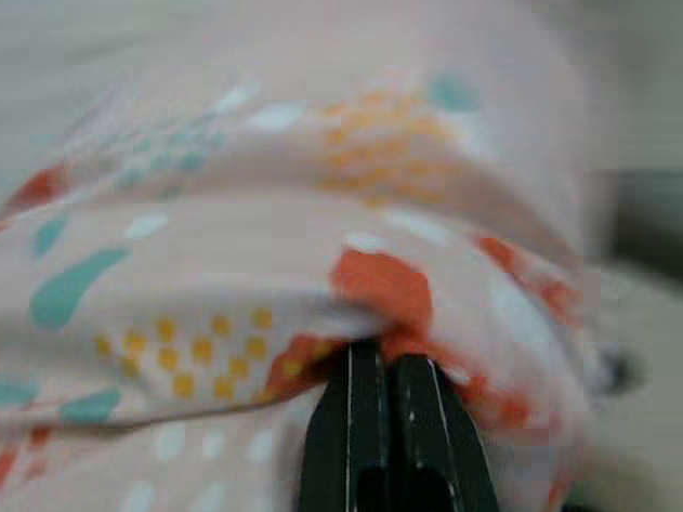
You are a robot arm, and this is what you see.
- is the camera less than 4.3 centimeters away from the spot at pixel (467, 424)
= No
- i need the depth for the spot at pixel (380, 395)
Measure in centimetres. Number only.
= 7.9
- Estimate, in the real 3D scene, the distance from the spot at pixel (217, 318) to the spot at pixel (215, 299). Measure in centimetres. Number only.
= 0.4
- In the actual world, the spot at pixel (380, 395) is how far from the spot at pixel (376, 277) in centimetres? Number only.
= 2.1
